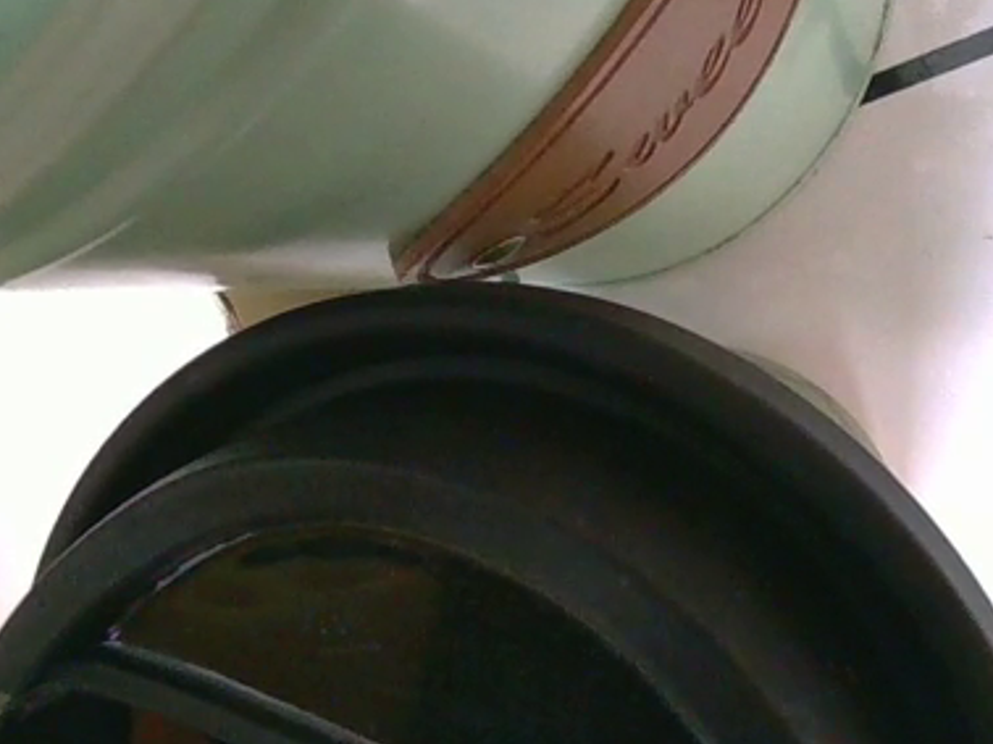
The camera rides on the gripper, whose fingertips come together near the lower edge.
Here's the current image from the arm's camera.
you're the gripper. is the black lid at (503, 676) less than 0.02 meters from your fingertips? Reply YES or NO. NO
